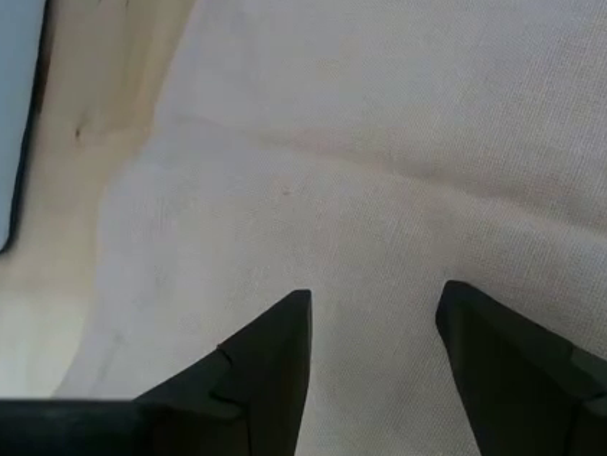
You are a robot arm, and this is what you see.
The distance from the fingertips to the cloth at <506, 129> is 51 millimeters.
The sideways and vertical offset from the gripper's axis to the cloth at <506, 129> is 28 millimeters right and 41 millimeters up.
